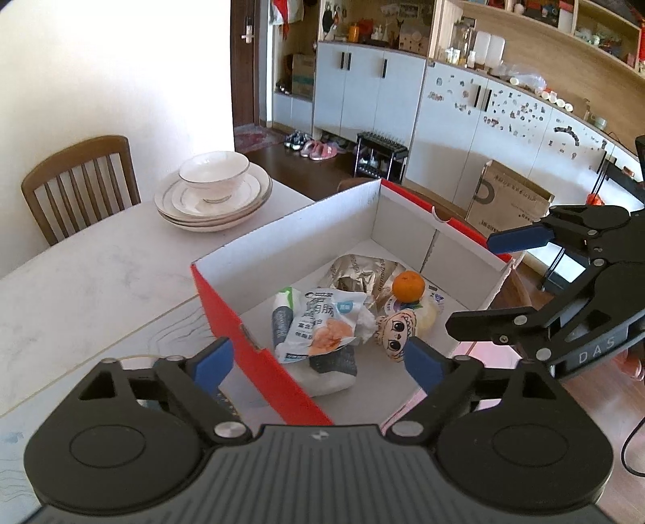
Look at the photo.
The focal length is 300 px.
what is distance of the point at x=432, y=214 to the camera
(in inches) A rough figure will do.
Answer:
Estimated at 14 in.
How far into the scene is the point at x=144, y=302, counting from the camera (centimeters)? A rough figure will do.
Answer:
Roughly 35 cm from the viewpoint.
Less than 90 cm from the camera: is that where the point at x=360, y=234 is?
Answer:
yep
